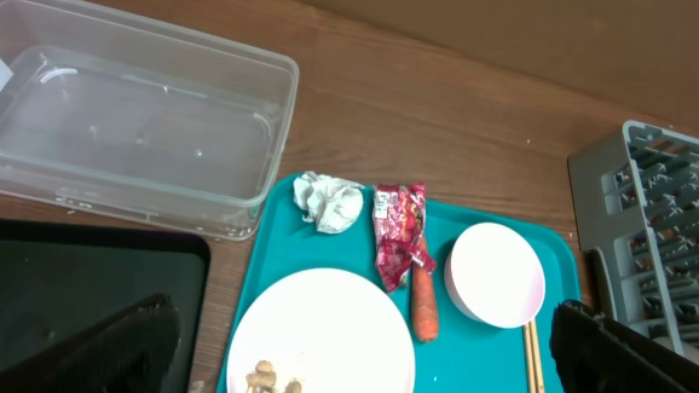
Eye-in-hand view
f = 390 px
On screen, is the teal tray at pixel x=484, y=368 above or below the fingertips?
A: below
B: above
A

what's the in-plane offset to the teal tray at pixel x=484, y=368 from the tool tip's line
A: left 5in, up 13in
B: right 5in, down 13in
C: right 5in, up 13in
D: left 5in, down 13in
B

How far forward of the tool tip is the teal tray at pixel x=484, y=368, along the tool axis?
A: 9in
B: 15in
A

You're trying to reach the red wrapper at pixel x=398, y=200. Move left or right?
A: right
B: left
A

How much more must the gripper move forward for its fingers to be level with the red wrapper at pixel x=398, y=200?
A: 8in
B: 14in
B

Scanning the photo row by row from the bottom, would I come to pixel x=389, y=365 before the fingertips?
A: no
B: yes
B

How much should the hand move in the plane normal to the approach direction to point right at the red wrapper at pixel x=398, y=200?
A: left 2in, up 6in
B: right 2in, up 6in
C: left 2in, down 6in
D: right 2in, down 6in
D

